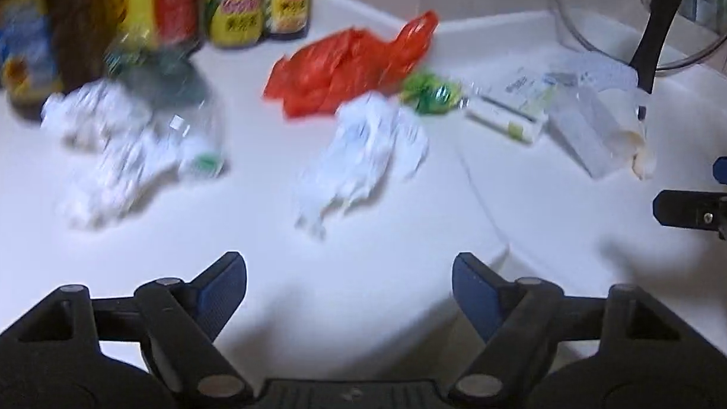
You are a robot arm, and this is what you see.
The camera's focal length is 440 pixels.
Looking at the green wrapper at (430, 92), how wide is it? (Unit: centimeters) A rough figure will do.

4

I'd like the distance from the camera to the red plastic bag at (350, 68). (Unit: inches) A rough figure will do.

15

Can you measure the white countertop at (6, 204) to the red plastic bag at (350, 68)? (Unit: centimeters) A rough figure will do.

30

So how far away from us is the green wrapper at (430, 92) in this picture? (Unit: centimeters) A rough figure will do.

39

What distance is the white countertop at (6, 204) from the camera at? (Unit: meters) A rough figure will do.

0.26

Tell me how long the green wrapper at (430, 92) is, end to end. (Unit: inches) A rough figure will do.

2

